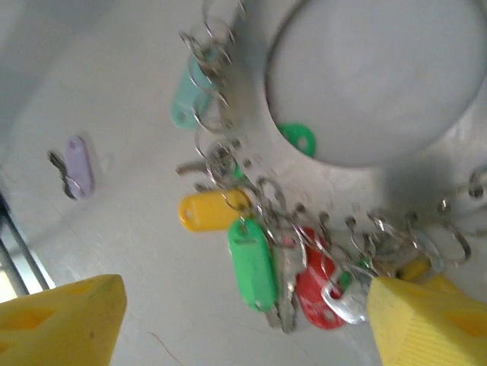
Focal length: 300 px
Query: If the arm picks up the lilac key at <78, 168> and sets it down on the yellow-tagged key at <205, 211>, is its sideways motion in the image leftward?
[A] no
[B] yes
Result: [A]
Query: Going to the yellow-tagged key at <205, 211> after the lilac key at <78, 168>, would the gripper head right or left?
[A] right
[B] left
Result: [A]
